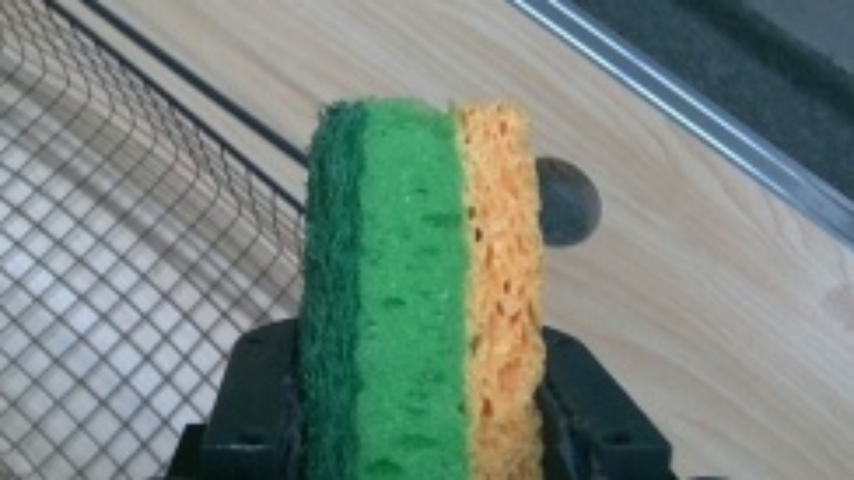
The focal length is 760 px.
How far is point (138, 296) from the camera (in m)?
0.335
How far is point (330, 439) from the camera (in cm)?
7.8
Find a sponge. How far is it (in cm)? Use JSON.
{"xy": [418, 324], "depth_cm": 7.9}
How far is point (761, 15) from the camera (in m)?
1.263
